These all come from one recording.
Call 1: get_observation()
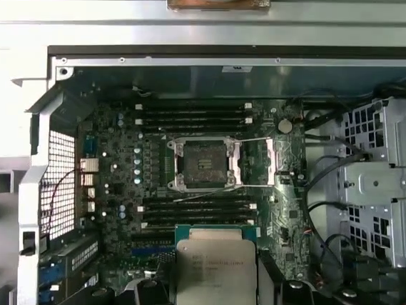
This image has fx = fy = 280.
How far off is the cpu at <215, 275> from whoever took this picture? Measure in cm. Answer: I'd estimate 15.1 centimeters.
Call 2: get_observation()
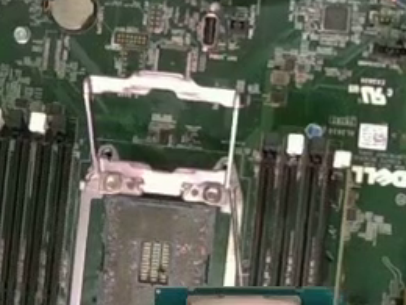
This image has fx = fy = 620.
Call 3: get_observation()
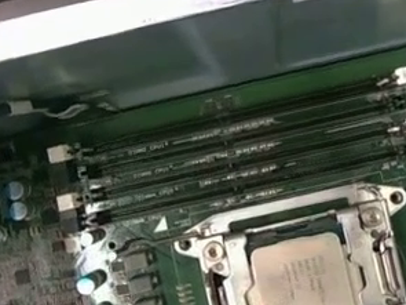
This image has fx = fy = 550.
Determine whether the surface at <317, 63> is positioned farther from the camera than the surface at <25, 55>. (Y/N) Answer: Y.
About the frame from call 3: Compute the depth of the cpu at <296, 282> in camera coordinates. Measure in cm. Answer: About 22.7 centimeters.
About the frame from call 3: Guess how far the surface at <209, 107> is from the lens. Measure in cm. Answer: Roughly 24.0 centimeters from the viewpoint.
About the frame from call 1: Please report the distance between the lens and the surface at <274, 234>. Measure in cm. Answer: The depth is 39.0 centimeters.
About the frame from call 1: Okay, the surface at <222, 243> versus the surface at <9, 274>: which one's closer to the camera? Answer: The surface at <222, 243> is closer.
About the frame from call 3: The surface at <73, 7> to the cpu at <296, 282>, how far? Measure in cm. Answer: I'd say 16.6 centimeters.
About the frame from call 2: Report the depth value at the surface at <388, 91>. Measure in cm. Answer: I'd say 28.6 centimeters.
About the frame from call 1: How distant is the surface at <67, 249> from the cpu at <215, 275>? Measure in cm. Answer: The distance is about 20.4 centimeters.
